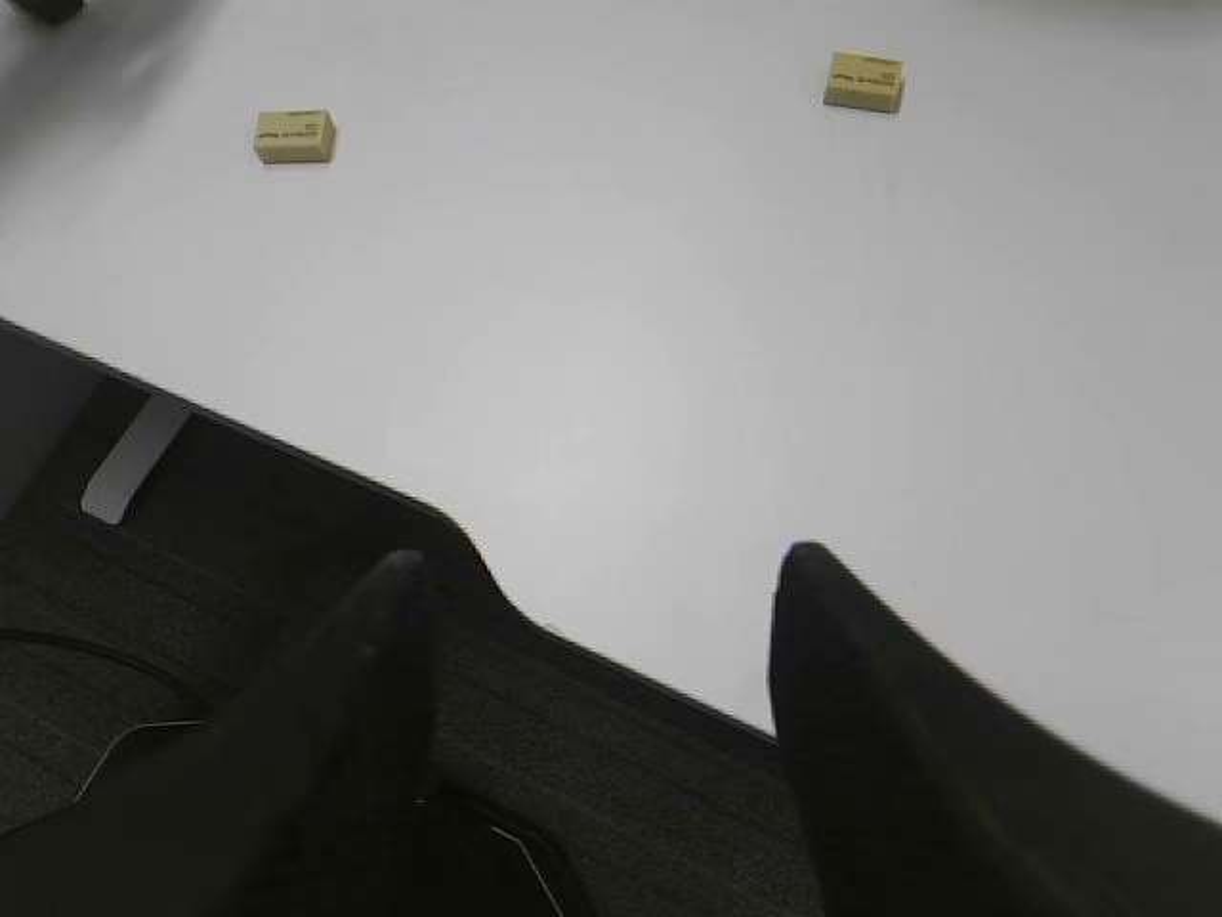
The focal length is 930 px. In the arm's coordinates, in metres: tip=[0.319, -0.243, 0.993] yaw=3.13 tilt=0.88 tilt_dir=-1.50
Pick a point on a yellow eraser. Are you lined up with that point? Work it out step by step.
Yellow eraser: at (863, 81)
Spot straight below the gripper: (683, 837)
Offset right in the image ≈ 0.102 m
Offset up in the image ≈ 0.285 m
Image right, in the arm's axes = (cos(yaw), sin(yaw)) = (cos(3.13), sin(3.13)) = (-1.000, 0.012)
Image up, in the arm's axes = (-sin(yaw), cos(yaw)) = (-0.012, -1.000)
Move = offset right × image right + offset up × image up = 0.102 × (-1.000, 0.012) + 0.285 × (-0.012, -1.000) = (-0.105, -0.284) m
Target = tip + move = (0.319, -0.243) + (-0.105, -0.284) = (0.214, -0.527) m
Length of the move = √((-0.105)² + (-0.284)²) = 0.303 m
Lined up (within 0.02 m)? 0.303 ≥ 0.02, so no
